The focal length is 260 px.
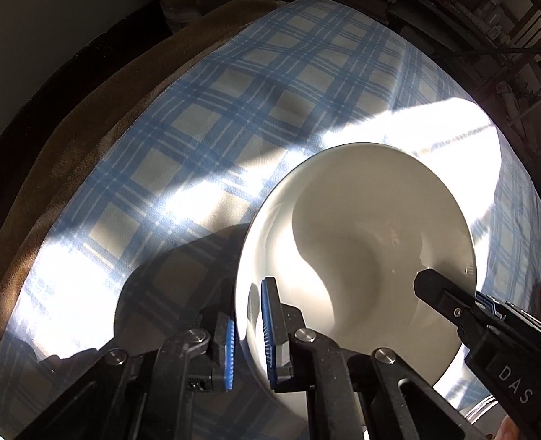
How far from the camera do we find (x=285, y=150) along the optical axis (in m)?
0.182

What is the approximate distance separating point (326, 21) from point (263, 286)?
0.331 meters

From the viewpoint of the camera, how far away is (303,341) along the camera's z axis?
7.6 cm

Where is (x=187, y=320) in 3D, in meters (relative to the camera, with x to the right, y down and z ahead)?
(-0.049, 0.061, 0.142)

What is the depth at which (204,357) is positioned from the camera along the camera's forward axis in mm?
72

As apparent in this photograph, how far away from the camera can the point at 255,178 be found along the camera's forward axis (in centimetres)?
17.3

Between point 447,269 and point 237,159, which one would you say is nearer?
point 447,269

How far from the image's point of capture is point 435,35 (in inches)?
22.50

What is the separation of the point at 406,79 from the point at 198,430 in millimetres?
370

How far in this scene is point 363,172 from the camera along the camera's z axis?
130mm

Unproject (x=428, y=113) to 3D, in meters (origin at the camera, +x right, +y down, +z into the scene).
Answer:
(0.173, -0.112, 0.224)

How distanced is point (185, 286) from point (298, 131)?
13.5 cm

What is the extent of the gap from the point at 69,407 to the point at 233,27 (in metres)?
0.365

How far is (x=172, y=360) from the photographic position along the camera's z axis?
0.064 metres

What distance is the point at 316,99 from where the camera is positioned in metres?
0.196

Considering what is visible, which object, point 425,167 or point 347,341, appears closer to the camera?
point 425,167

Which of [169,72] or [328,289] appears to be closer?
[328,289]

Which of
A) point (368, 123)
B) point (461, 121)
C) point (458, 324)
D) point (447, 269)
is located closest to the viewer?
point (458, 324)

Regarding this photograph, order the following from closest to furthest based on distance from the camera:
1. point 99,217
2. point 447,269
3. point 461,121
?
point 447,269 → point 99,217 → point 461,121

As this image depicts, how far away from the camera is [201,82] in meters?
0.194

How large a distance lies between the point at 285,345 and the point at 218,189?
0.117 meters

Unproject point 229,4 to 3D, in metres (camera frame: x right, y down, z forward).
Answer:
(-0.052, -0.313, 0.276)

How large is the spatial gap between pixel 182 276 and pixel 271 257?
0.057 meters
